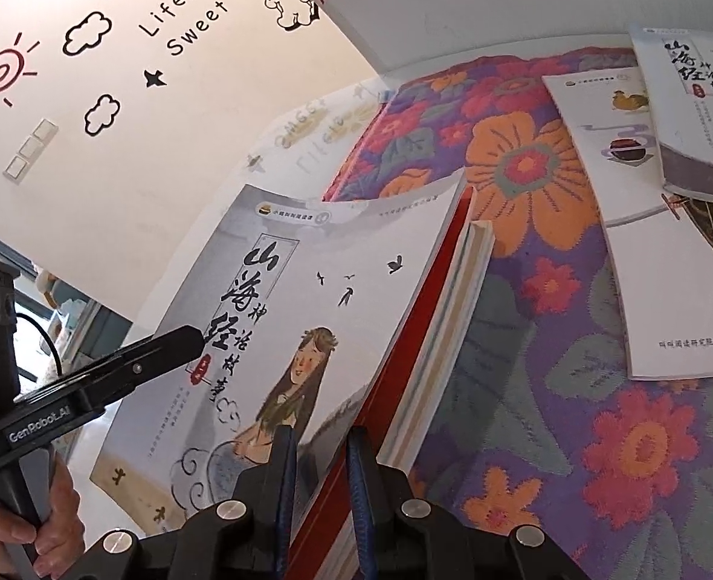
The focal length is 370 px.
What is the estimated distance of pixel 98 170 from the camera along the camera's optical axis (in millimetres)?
1088

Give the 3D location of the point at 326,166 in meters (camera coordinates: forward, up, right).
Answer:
(0.375, 0.130, -0.029)

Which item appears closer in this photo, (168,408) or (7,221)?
(168,408)

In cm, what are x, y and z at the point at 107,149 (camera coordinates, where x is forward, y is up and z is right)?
(110.0, 57.0, -89.9)

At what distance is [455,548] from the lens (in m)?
0.058

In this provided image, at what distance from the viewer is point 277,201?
0.239 m

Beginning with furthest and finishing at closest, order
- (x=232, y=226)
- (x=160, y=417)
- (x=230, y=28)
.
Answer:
(x=230, y=28)
(x=232, y=226)
(x=160, y=417)

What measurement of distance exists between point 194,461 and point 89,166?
1.384 meters

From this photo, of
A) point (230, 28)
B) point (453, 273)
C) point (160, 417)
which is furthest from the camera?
point (230, 28)

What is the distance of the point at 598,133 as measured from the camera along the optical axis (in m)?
0.170

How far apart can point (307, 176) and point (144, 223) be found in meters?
1.141

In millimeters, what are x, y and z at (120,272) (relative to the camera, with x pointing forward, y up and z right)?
(1202, 93, -879)

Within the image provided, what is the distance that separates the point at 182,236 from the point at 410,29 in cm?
124.3

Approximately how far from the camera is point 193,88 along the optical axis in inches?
51.02

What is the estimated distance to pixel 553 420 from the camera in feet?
0.386

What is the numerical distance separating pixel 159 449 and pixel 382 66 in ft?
1.648

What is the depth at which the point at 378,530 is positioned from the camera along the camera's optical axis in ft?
0.216

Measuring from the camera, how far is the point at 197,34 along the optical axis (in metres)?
1.261

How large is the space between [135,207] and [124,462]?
51.78 inches

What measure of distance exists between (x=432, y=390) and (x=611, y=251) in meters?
0.101

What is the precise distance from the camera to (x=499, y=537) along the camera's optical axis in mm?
65

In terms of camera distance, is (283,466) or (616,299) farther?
(616,299)

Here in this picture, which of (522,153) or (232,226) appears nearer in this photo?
(522,153)
